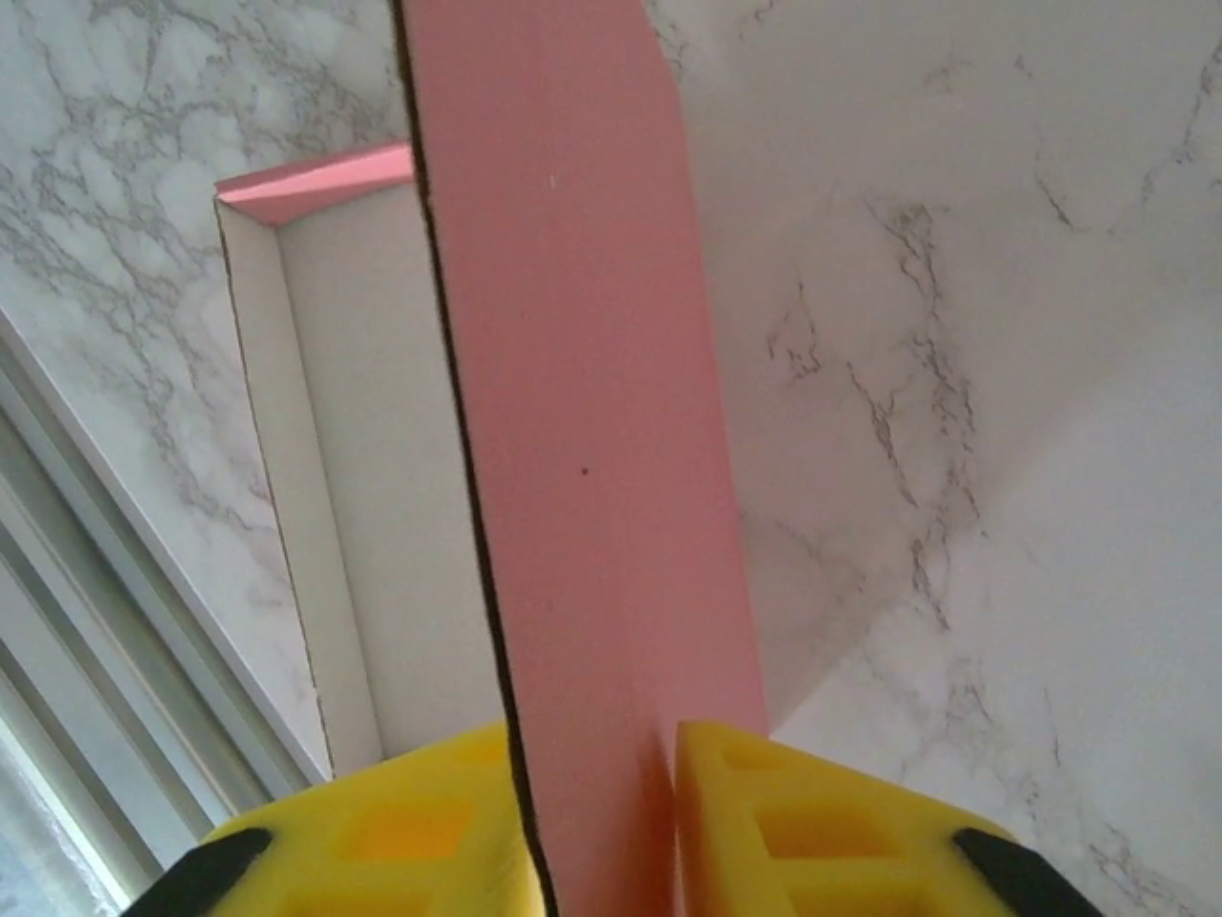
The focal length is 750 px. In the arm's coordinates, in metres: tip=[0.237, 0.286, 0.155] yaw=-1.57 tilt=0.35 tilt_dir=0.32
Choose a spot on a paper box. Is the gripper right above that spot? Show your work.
Paper box: pixel (499, 463)
Where the gripper would land: (615, 755)
Error right in the image ≈ -0.007 m
Error up in the image ≈ 0.039 m
Image right, in the arm's axes = (cos(yaw), sin(yaw)) = (cos(-1.57), sin(-1.57)) = (0.001, -1.000)
Image up, in the arm's axes = (-sin(yaw), cos(yaw)) = (1.000, 0.001)
Move = error right × image right + error up × image up = -0.007 × (0.001, -1.000) + 0.039 × (1.000, 0.001) = (0.039, 0.007) m
Target = tip + move = (0.237, 0.286) + (0.039, 0.007) = (0.276, 0.293) m
Length of the move = √(0.039² + 0.007²) = 0.040 m
Lined up (within 0.02 m)? 0.040 ≥ 0.02, so no
